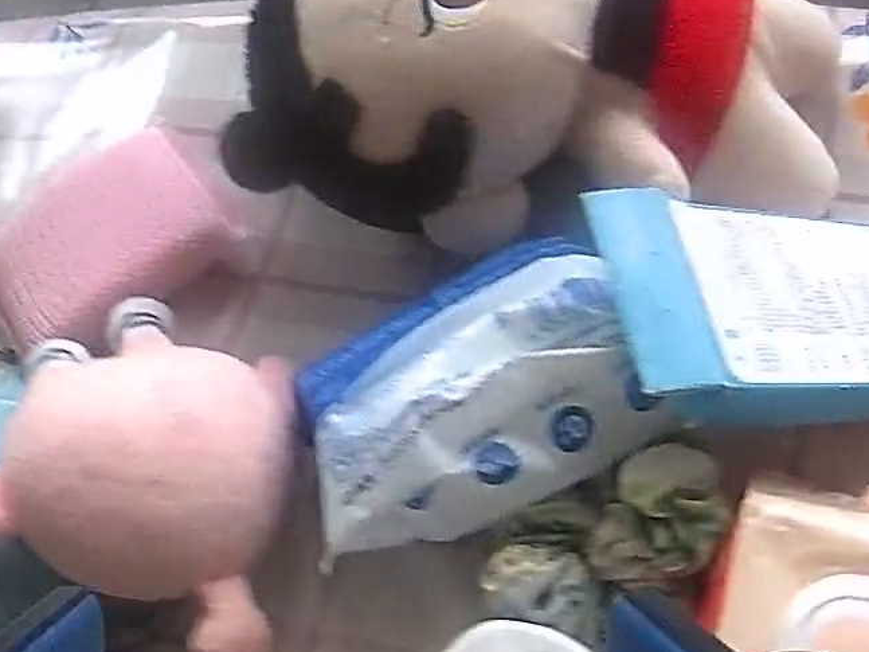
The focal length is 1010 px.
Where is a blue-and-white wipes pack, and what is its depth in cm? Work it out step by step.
Position in the image: (505, 398)
Endpoints: (420, 323), (512, 511)
Apparent size = sqrt((512 - 420)^2 + (511 - 323)^2) = 209 px
Actual size: about 6.4 cm
Distance = focal length * actual size / apparent size = 1010 * 6.4 / 209 = 30.9 cm
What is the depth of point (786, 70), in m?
0.348
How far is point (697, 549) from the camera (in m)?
0.276
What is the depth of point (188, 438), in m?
0.309
